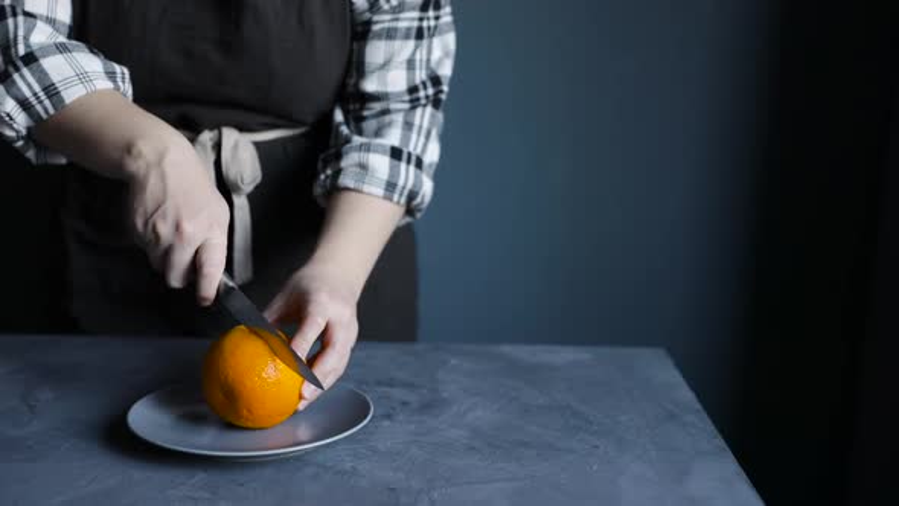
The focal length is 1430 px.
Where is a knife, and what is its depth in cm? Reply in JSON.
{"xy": [258, 320], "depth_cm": 120.1}
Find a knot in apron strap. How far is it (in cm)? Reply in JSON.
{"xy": [238, 182], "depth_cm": 148.6}
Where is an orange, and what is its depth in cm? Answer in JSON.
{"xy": [250, 378], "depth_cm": 113.3}
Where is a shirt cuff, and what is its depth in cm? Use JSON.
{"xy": [377, 176], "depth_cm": 143.4}
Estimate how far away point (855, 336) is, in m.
2.01
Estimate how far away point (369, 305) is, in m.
1.62
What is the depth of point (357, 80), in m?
1.53
